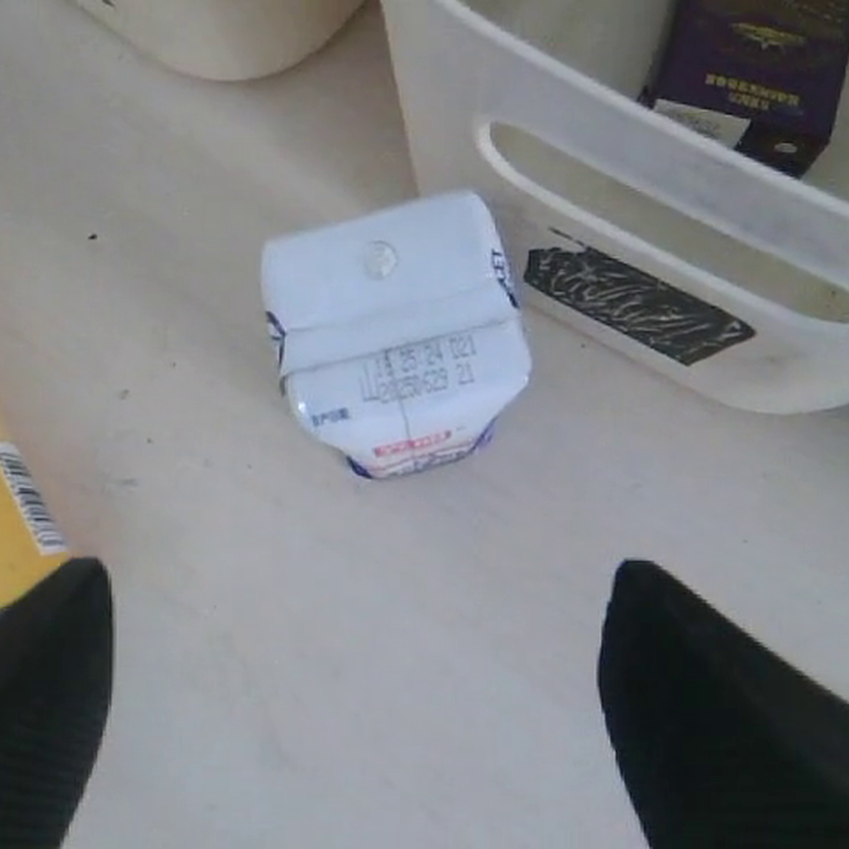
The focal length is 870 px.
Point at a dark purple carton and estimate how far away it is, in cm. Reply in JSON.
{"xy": [750, 71], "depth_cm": 24.6}
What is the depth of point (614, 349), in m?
0.270
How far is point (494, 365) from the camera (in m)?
0.167
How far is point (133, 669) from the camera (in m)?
0.261
